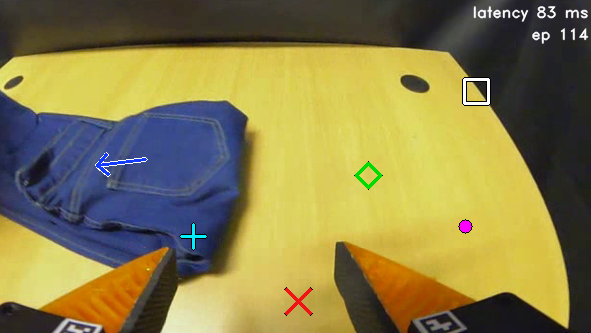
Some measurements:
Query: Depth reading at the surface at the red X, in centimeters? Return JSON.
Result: {"estimate_cm": 28.0}
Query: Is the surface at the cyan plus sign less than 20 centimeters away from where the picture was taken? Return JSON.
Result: {"estimate": false}
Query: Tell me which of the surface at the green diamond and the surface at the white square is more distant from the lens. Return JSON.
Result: {"estimate": "surface at the white square"}
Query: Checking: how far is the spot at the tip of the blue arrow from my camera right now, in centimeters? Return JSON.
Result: {"estimate_cm": 30.1}
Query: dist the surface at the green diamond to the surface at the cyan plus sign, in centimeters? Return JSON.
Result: {"estimate_cm": 22.8}
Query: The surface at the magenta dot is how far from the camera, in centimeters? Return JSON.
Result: {"estimate_cm": 34.0}
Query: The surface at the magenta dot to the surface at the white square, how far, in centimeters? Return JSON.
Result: {"estimate_cm": 33.5}
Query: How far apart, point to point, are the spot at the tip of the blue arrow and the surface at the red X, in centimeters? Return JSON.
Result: {"estimate_cm": 27.4}
